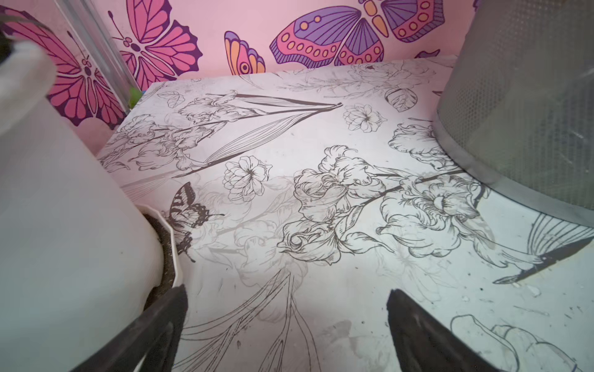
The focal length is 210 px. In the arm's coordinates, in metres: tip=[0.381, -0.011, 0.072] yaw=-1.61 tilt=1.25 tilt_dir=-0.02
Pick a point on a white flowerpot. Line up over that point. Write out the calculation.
White flowerpot: pixel (81, 251)
Going straight down, the gripper lands at: (293, 332)
Gap right in the image ≈ -0.096 m
Gap up in the image ≈ 0.016 m
Image right, in the arm's axes = (cos(yaw), sin(yaw)) = (cos(-1.61), sin(-1.61)) = (-0.039, -0.999)
Image up, in the arm's axes = (-sin(yaw), cos(yaw)) = (0.999, -0.039)
Move = gap right × image right + gap up × image up = -0.096 × (-0.039, -0.999) + 0.016 × (0.999, -0.039) = (0.020, 0.095) m
Target = tip + move = (0.381, -0.011) + (0.020, 0.095) = (0.401, 0.084) m
Distance to move = √(0.020² + 0.095²) = 0.097 m
Lined up before the move (within 0.02 m)? 0.097 ≥ 0.02, so no
